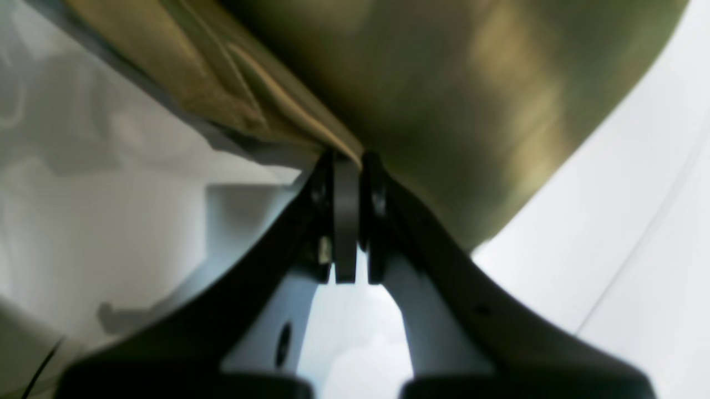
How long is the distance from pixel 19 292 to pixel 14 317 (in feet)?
0.044

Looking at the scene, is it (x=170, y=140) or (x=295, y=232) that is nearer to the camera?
(x=295, y=232)

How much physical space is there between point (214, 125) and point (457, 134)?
107 millimetres

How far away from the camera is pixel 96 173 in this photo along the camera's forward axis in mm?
132

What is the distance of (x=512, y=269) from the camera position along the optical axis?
159 mm

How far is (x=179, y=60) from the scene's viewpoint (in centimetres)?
11.1

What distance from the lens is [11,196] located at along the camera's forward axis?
13.0cm

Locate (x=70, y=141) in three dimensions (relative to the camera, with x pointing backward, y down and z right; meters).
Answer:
(-0.128, -0.025, -0.122)

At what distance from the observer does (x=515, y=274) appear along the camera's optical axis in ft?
0.523

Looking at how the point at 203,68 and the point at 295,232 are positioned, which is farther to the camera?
the point at 203,68

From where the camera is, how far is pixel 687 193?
0.159 metres

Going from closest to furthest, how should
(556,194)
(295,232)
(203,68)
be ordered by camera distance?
(295,232) → (203,68) → (556,194)

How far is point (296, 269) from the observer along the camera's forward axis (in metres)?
0.073

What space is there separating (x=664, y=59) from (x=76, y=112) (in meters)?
0.269

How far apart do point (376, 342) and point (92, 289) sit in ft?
0.458

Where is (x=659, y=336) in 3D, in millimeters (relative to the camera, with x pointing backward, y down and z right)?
(-177, 81, 181)

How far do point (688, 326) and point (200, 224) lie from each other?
0.281 meters

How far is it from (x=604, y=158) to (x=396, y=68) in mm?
114

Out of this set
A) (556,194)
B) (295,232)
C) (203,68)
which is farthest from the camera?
(556,194)

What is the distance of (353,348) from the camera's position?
0.159 meters

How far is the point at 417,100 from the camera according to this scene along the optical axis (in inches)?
5.28

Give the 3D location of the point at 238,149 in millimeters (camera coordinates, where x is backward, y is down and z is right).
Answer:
(-135, -23, -52)

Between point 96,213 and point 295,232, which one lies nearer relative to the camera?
point 295,232
